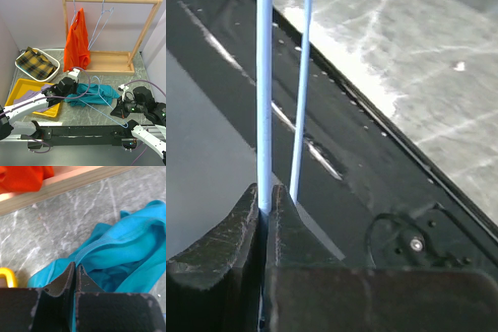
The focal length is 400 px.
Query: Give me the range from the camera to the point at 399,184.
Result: The point at 399,184 sits about 0.376 m away.
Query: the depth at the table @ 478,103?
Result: Roughly 0.342 m from the viewpoint.
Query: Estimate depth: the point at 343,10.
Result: I'd estimate 0.374 m.
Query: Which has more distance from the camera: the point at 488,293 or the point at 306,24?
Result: It's the point at 306,24.
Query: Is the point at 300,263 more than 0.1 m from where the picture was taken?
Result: No.
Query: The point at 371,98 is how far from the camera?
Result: It's 0.376 m away.
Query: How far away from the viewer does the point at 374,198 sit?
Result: 0.386 m from the camera.
